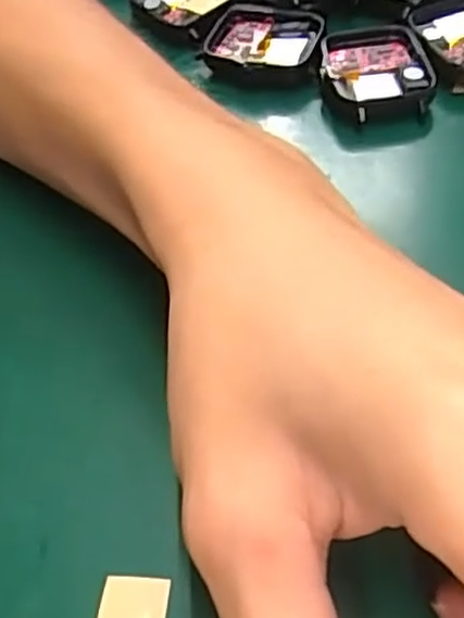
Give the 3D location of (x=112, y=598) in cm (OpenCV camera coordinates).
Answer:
(-2.8, 6.7, 16.9)

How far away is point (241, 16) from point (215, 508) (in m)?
0.226

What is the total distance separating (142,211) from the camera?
181 mm

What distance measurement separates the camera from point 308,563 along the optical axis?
12.8cm

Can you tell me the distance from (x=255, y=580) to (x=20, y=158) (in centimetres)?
17.0

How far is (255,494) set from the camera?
0.131 meters

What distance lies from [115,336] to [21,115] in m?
0.072

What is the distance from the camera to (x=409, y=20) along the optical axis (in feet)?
0.940

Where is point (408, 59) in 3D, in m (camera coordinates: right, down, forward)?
(0.066, -0.093, 0.276)

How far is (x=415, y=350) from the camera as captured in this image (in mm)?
122

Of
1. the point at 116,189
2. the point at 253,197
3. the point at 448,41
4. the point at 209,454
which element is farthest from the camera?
the point at 448,41

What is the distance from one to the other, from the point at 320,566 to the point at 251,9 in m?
0.237

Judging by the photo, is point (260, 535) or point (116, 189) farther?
point (116, 189)

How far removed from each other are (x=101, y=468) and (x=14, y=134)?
0.109 meters

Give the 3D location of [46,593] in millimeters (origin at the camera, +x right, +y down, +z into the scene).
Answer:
(-44, 68, 174)

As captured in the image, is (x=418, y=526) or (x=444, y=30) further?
(x=444, y=30)

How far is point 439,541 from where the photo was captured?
0.109 metres

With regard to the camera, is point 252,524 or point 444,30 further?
point 444,30

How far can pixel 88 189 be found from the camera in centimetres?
21.2

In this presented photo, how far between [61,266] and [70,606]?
0.344 feet

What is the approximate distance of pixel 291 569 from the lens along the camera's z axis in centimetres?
12.7

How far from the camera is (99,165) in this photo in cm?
19.7

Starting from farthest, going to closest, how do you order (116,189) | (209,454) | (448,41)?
(448,41) > (116,189) > (209,454)
